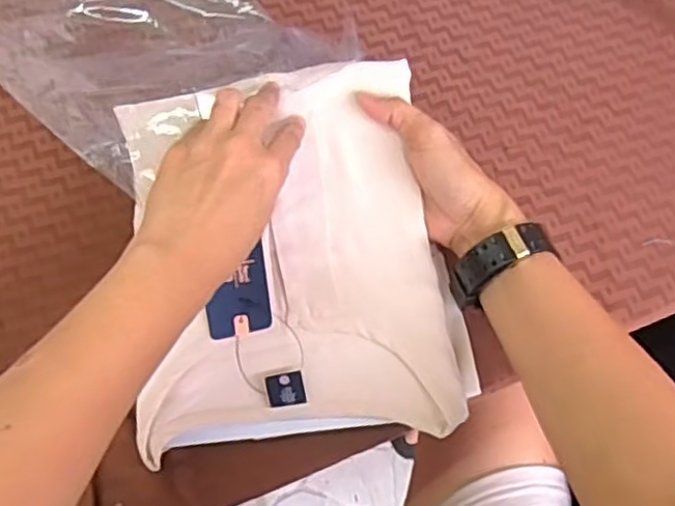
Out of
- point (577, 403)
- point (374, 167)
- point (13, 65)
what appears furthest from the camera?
point (13, 65)

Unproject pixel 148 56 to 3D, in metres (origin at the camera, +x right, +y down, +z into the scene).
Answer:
(-0.164, -0.172, 0.603)

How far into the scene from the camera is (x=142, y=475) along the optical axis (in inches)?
18.11

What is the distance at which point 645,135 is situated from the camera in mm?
579

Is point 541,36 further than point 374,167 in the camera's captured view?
Yes

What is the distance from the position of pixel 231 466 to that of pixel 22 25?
1.380ft

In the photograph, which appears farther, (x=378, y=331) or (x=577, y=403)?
(x=378, y=331)

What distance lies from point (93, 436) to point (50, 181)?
289 millimetres

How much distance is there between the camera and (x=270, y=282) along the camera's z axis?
484 mm

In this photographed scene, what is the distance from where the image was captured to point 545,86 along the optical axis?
1.962ft

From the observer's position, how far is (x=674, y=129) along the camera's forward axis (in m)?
0.580

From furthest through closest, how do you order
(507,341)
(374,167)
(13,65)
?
(13,65) → (374,167) → (507,341)

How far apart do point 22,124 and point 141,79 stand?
0.357 feet

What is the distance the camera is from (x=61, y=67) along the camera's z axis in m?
0.579

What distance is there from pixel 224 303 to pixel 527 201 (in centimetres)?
25.7

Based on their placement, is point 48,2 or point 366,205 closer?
point 366,205

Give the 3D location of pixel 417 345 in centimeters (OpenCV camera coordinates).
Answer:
(5.6, 6.5, 47.2)

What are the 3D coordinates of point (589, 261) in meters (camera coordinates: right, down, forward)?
(0.199, 0.007, 0.530)

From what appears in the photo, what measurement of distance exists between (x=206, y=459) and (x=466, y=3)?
46.2cm

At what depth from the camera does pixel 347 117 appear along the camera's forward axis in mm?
491

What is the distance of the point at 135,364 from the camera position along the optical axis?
349 millimetres

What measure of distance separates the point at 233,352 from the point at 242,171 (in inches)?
5.53

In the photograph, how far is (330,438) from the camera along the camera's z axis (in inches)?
18.74
